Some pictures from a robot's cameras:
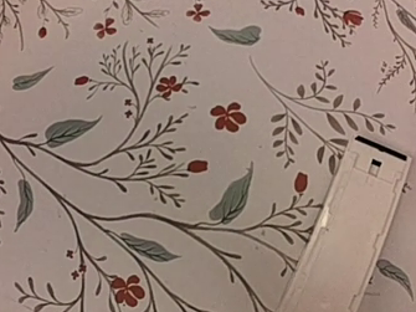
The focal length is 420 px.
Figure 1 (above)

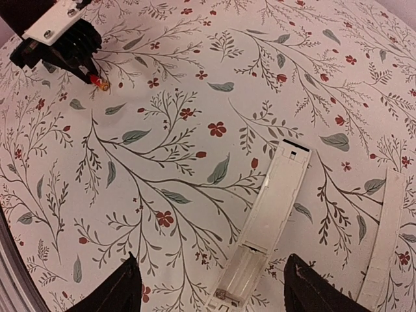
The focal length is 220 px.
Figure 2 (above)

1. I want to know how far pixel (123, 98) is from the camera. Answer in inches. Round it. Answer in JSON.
{"answer_in": 9}
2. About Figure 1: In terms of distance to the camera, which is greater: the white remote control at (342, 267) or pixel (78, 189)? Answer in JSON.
{"answer": "pixel (78, 189)"}
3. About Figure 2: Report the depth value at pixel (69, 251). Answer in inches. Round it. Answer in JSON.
{"answer_in": 7}
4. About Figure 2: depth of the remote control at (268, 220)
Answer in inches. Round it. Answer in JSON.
{"answer_in": 6}
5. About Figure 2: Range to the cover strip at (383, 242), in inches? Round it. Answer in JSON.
{"answer_in": 6}
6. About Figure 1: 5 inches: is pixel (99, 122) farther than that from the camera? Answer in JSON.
{"answer": true}
